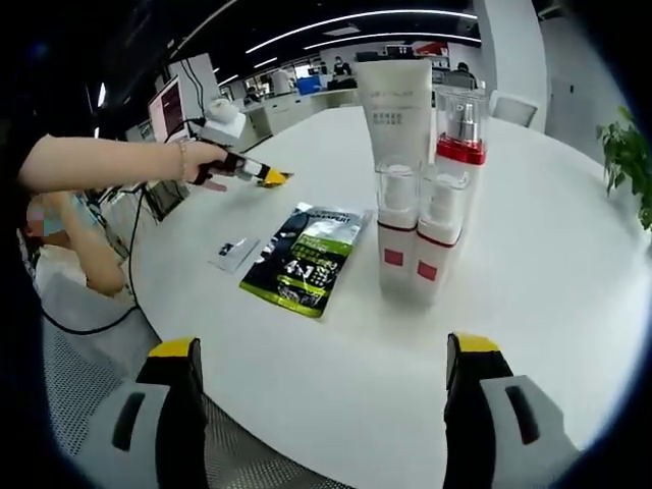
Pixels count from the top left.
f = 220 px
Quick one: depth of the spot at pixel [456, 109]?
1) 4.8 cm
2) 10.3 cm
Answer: 2
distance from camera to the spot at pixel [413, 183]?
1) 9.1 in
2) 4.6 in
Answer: 2
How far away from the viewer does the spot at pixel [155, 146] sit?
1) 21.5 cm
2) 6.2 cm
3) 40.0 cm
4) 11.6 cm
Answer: 1
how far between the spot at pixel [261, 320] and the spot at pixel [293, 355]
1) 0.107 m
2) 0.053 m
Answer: 2
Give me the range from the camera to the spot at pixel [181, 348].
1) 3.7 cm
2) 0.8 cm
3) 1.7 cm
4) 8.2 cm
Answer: 4
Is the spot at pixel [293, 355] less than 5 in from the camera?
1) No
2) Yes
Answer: 1
